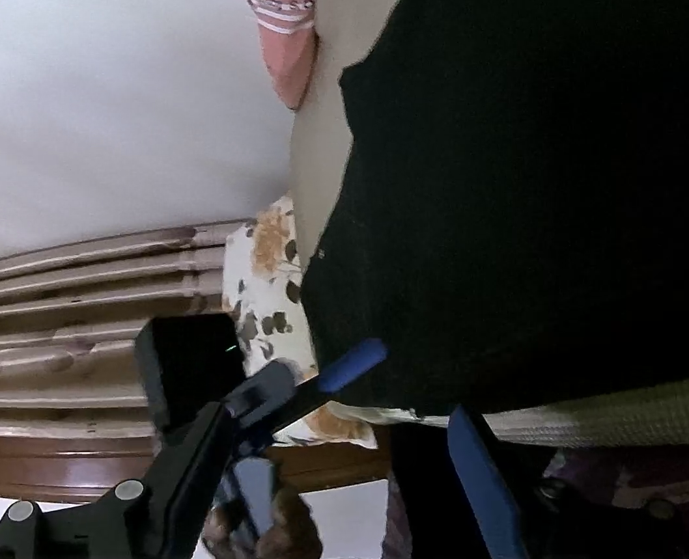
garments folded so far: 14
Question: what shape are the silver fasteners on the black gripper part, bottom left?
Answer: round

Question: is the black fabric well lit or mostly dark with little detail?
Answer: mostly dark, little detail

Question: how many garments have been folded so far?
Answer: 14 garments

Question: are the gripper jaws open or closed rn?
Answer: open

Question: What depth would a depth sensor at the camera report for the spot at x=601, y=157? Use cm. Number only.
Answer: 9.0

